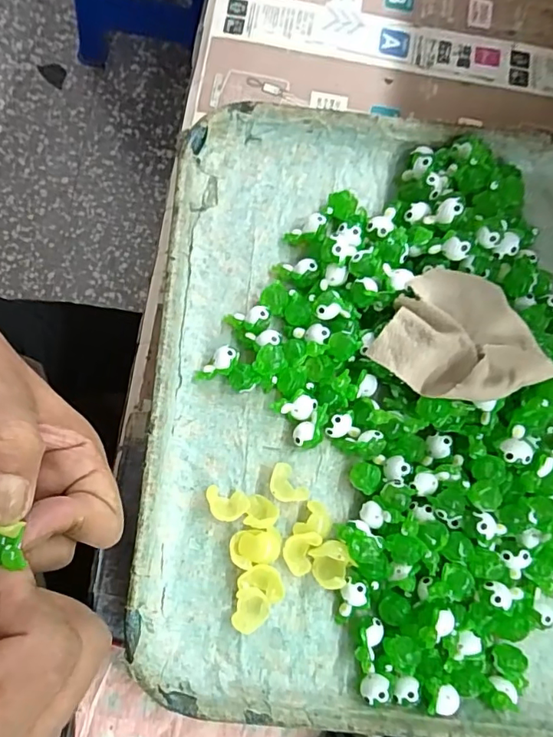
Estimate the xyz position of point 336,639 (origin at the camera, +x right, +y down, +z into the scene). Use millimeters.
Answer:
(31, 143, 258)

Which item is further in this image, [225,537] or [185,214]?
[185,214]

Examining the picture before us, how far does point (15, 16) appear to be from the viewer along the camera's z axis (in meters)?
1.365

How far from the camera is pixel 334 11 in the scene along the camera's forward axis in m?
0.413

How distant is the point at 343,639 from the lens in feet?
0.847

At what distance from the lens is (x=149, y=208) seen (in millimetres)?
1211

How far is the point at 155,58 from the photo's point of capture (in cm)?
135.8

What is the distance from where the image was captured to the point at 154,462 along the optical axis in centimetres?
25.5

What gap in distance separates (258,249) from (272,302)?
0.040 m

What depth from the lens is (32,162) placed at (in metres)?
1.207

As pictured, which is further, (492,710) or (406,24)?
(406,24)

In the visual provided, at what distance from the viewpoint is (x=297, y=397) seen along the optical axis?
0.288 m

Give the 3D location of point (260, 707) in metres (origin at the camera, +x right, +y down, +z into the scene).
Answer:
(-0.007, 0.163, 0.225)

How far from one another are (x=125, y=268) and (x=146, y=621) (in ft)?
3.279

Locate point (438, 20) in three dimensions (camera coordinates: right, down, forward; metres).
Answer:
(0.103, -0.228, 0.425)

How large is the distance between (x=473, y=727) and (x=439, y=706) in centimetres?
2.0

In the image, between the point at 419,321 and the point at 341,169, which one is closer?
the point at 419,321

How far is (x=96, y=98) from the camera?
1308 millimetres

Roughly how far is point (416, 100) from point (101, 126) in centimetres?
108.5

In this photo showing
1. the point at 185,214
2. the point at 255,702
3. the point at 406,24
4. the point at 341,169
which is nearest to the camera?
the point at 255,702

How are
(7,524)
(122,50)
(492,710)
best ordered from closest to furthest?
(7,524) → (492,710) → (122,50)

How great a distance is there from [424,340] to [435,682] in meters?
0.168

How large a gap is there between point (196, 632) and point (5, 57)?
4.961 feet
